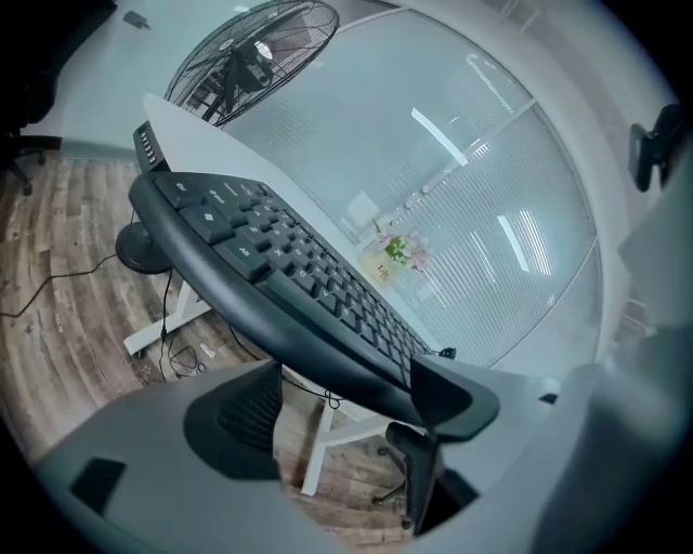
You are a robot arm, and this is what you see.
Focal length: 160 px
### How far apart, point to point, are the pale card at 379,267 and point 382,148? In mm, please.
529 mm

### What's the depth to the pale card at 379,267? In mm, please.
426 mm

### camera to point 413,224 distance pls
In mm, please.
623 mm

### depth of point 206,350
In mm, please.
596 mm

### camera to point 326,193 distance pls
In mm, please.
639 mm

